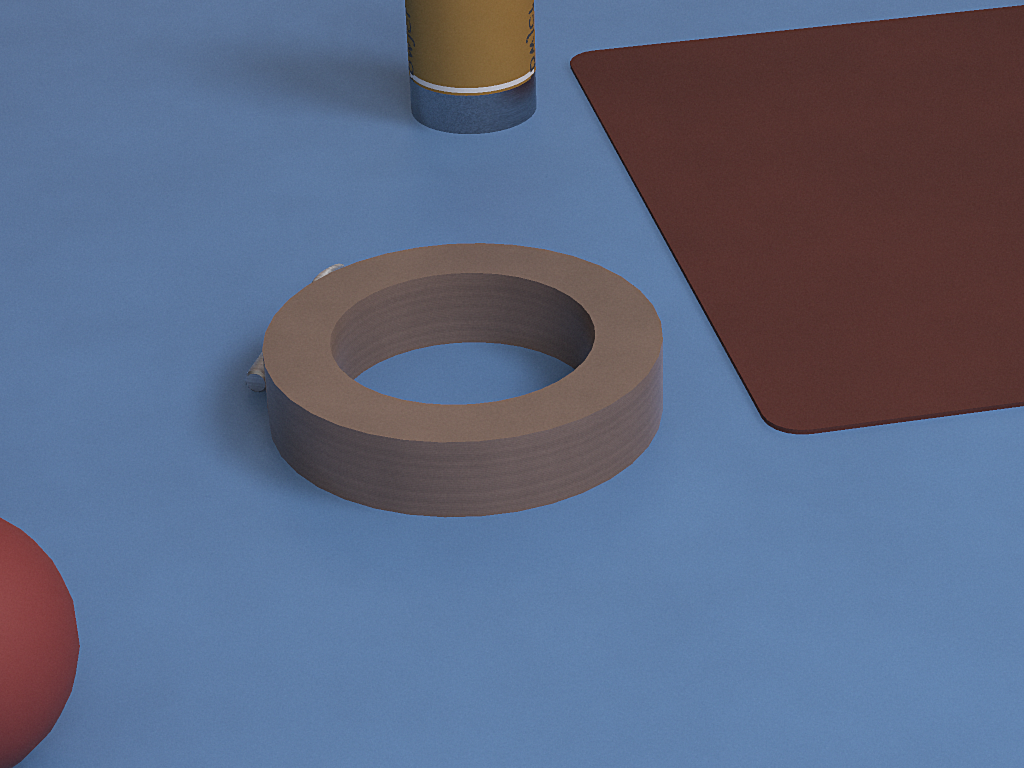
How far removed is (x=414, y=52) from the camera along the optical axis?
865 mm

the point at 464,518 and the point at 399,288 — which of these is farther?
the point at 399,288

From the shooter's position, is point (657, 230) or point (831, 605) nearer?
point (831, 605)

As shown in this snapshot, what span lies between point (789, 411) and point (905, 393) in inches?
1.39

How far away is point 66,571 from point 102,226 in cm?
20.2

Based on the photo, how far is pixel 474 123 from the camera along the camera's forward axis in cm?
86.6

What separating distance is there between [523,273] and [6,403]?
158 millimetres

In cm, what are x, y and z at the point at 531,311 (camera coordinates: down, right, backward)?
(-2.2, 0.6, -72.8)

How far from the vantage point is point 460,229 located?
2.639ft

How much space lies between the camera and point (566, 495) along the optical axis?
0.663 m

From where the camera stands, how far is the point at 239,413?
70.8 cm

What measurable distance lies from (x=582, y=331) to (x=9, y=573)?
0.224 metres

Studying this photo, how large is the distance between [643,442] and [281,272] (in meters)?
0.159

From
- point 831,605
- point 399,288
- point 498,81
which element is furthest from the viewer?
point 498,81

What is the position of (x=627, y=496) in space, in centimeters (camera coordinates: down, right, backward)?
(3.1, 3.2, -66.4)

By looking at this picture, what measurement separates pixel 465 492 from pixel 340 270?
107 millimetres

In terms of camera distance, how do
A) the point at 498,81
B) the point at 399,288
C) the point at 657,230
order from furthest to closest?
1. the point at 498,81
2. the point at 657,230
3. the point at 399,288

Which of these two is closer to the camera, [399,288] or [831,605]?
[831,605]

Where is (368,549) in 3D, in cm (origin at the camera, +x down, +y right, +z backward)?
(4.4, -3.8, -64.6)

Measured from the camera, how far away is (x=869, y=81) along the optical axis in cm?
89.4

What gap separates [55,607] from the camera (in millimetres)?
549

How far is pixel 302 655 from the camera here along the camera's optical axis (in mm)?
607

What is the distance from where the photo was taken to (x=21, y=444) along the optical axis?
0.697 metres
